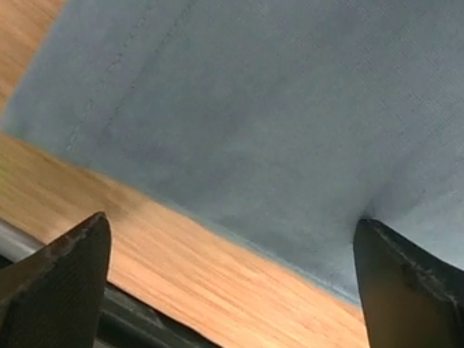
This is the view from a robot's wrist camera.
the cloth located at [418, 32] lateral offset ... 1.6 in right.
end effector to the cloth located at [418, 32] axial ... 0.6 in.
